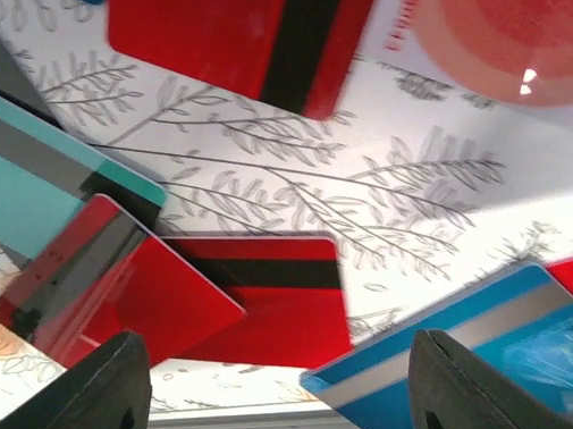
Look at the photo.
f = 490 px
Query: Of right or left, which half of the picture lacks the blue credit card @ (512, 317)?
Result: left
Query: In the camera's view, which way would the red card @ (275, 271) need to slide to line up with the blue credit card @ (512, 317): right or left?
Result: right
